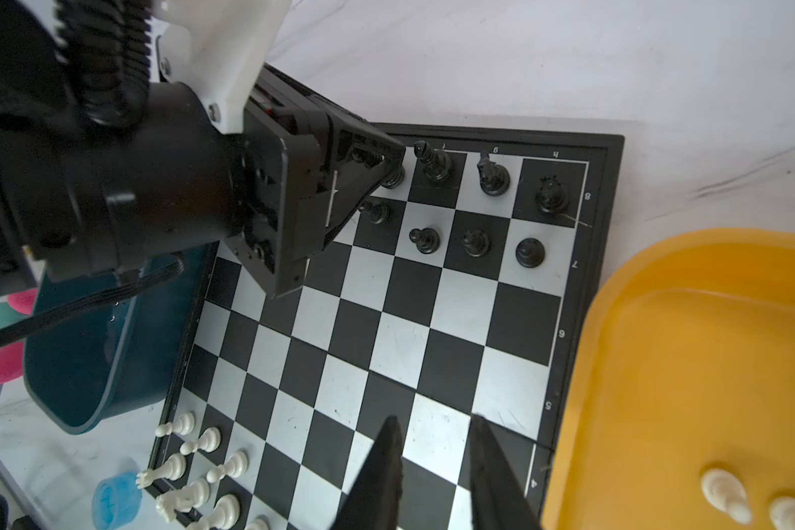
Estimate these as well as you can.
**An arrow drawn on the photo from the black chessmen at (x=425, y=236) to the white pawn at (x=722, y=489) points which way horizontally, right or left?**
Right

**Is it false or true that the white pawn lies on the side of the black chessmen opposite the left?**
True

